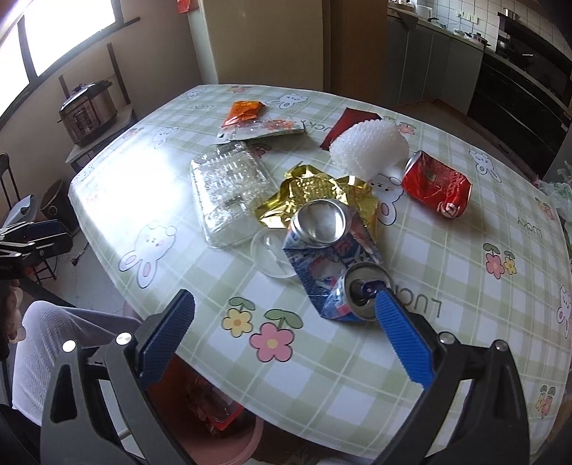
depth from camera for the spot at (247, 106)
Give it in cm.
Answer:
about 44.2 cm
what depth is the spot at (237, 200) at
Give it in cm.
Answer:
about 26.3 cm
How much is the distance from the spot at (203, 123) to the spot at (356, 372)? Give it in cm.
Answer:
about 52.6 cm
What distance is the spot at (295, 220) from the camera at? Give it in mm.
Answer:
about 209 mm
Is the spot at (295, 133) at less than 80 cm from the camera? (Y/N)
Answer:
Y
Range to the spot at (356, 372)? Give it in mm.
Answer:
about 170 mm
